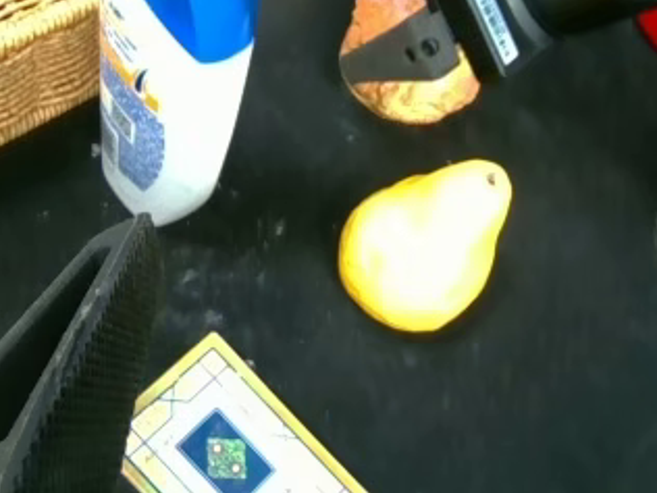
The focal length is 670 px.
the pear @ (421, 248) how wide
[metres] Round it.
0.06
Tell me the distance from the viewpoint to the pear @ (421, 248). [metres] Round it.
0.28
